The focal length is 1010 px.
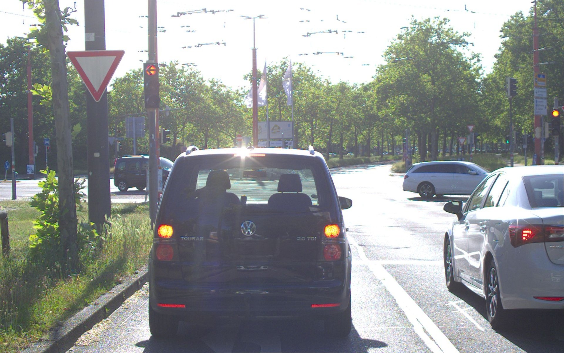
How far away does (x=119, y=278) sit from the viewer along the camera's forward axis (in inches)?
447

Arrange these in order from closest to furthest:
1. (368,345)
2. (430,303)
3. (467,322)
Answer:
(368,345)
(467,322)
(430,303)

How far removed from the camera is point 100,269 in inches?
482

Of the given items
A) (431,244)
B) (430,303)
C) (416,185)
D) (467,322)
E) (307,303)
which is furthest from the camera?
(416,185)

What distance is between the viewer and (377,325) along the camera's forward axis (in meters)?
9.45

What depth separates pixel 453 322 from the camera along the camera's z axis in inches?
376

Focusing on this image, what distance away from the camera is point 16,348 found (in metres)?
7.43

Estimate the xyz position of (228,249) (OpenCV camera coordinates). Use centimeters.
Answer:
(-41, 61, 806)

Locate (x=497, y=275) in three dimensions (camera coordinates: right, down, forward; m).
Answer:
(2.01, 0.94, 9.31)

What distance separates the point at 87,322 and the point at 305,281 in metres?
2.02

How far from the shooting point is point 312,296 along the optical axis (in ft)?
26.3

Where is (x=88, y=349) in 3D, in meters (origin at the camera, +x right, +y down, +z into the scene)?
(-1.55, 1.42, 8.15)

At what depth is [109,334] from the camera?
885cm

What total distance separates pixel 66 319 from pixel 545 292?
4064mm

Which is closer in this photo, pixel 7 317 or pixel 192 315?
pixel 192 315

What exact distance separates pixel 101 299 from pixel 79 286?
1.88 feet

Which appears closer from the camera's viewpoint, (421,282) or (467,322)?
(467,322)

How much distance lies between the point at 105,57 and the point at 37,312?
21.0 feet

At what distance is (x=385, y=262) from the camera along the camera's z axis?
15.1 meters

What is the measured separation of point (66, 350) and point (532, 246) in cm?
380

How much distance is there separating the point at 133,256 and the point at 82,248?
1.17 metres

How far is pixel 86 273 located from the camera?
12.1 metres

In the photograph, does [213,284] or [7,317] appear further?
[7,317]
